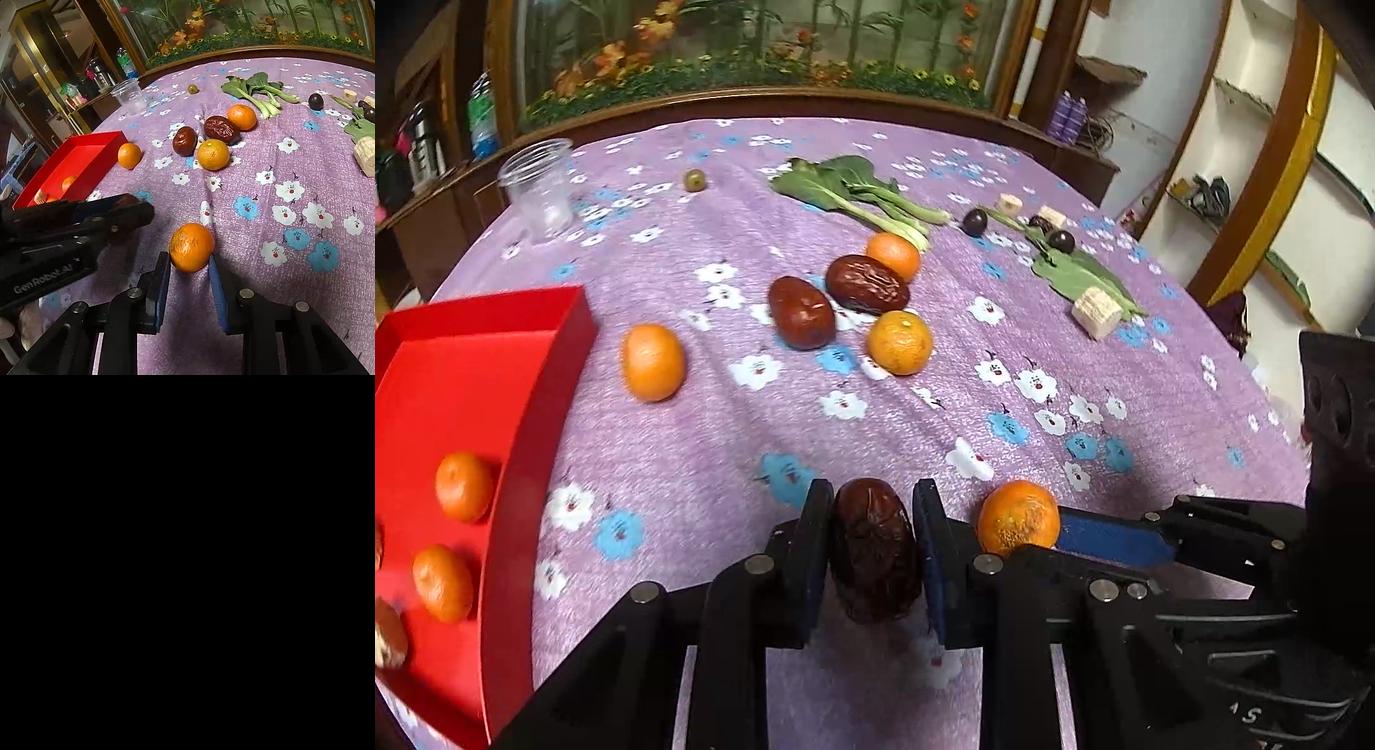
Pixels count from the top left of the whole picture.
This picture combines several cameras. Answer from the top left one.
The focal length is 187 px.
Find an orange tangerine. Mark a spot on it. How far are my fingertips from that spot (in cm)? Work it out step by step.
Where the fingertips would meet: at (189, 259), depth ≈ 12.9 cm
Orange tangerine: at (191, 247), depth ≈ 11.4 cm
Ahead = object depth − fingertip depth = 11.4 − 12.9 = -1.5 cm
Right of the fingertips ≈ 0.1 cm
Down from the fingertips ≈ -1.3 cm
Total distance = √(ahead² + right² + down²) = √((-1.5)² + 0.1² + (-1.3)²) = 2.0 cm
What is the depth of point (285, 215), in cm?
13.4
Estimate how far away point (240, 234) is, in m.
0.139
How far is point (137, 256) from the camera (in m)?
0.159
